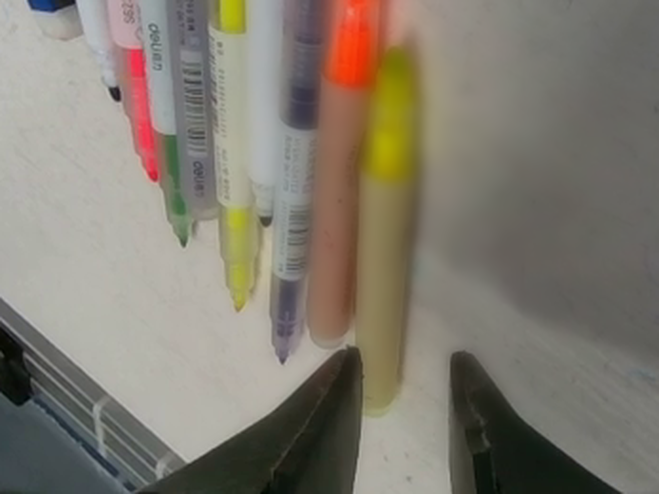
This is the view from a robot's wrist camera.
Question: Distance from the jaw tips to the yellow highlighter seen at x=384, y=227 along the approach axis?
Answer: About 25 mm

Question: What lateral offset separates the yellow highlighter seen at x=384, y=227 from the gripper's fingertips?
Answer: Left: 4 mm

